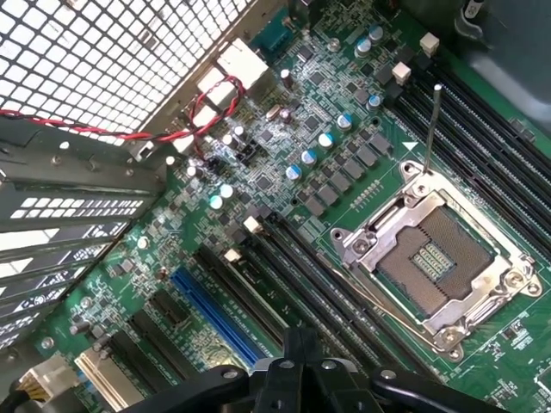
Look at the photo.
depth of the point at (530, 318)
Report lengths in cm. 18.6cm, roughly.
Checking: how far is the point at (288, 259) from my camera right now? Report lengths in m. The camera is 0.201m from the point at (288, 259).
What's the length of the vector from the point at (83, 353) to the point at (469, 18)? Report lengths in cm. Straight line: 28.9cm.
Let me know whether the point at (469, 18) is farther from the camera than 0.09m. Yes
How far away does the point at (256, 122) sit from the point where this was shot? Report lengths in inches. 8.2in from the camera.
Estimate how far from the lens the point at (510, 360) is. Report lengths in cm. 18.8cm or so.
